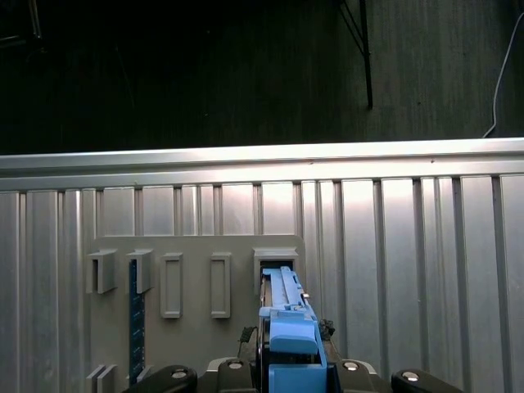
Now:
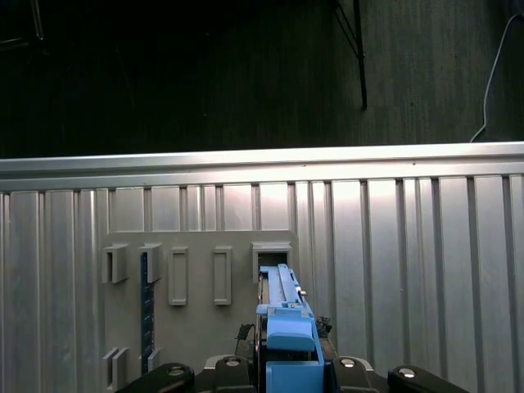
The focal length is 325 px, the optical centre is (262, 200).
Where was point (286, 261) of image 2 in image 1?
[291, 269]
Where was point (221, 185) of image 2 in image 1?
[219, 185]
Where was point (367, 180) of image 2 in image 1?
[380, 179]
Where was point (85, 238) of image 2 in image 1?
[70, 243]
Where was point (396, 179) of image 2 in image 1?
[413, 178]
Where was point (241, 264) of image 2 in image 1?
[242, 273]
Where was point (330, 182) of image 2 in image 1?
[340, 181]
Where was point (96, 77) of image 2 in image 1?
[94, 76]
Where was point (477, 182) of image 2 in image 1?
[503, 181]
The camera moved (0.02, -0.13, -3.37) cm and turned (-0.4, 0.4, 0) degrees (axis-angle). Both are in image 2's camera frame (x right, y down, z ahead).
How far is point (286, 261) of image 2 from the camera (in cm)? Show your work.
In image 1: (291, 269)
Lens distortion: small
Without the rotation = (291, 269) rotated by (0.4, -0.4, 0) degrees = (289, 267)
Shift in y = 267 - 261 = 6 px, too small to triangulate
Depth ~ 32.6 cm
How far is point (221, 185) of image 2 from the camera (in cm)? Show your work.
In image 1: (219, 185)
Lens distortion: small
Without the rotation = (219, 185) rotated by (0.4, -0.4, 0) degrees = (217, 183)
Shift in x = 217 - 221 = -4 px, too small to triangulate
Depth ~ 35.5 cm
